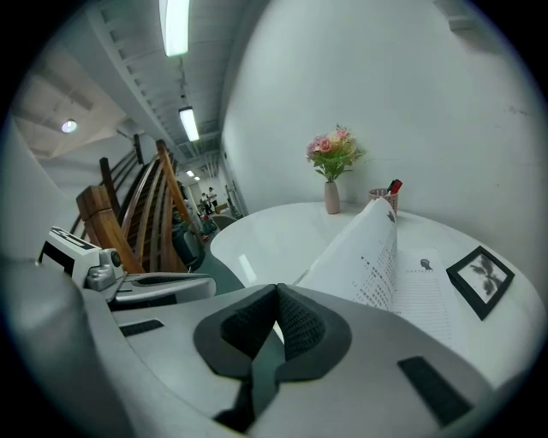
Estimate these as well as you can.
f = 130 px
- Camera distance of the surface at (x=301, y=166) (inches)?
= 29.1
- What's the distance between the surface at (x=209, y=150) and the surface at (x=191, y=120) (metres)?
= 1.925
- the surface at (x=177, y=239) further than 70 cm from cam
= Yes.
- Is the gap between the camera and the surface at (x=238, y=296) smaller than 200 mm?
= Yes.
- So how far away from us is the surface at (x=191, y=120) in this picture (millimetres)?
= 1547
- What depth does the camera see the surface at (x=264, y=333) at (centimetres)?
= 8.4
